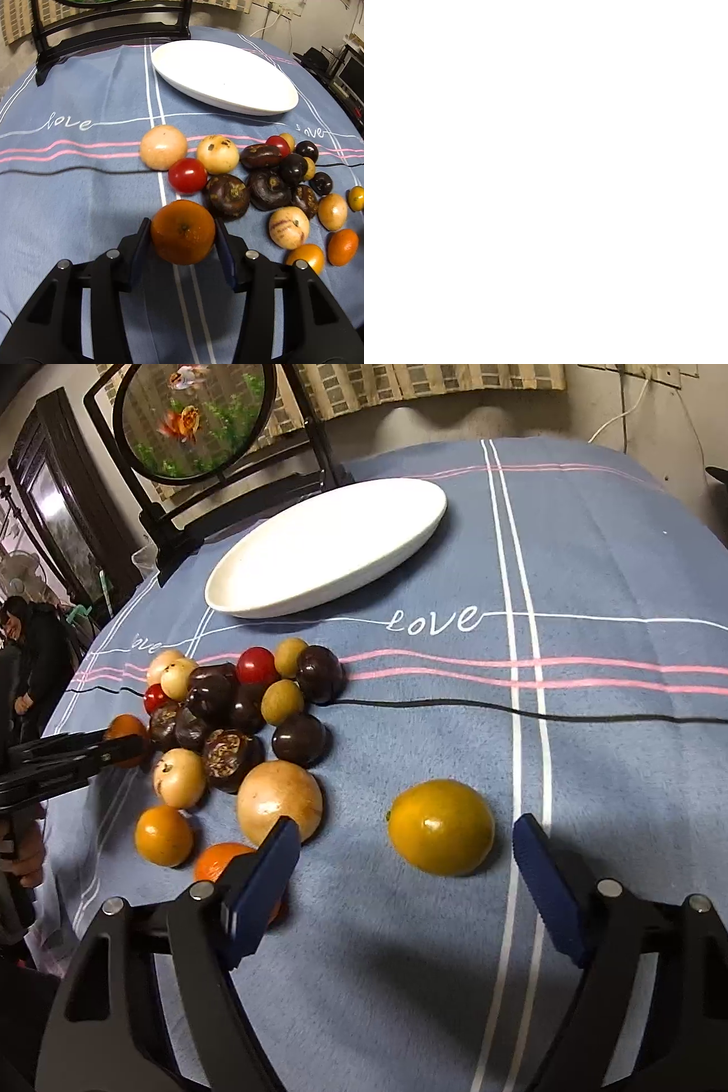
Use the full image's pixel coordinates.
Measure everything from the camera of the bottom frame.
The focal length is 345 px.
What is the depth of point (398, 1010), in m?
0.106
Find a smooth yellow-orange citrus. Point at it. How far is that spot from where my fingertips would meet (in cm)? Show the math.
Where the fingertips would meet: at (410, 824), depth ≈ 12.9 cm
Smooth yellow-orange citrus: at (440, 826), depth ≈ 11.8 cm
Forward = object depth − fingertip depth = 11.8 − 12.9 = -1.1 cm
Right of the fingertips ≈ 1.1 cm
Down from the fingertips ≈ -0.2 cm
Distance = √(forward² + right² + down²) = √((-1.1)² + 1.1² + (-0.2)²) = 1.6 cm
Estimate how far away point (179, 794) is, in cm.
17.4
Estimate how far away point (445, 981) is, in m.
0.110
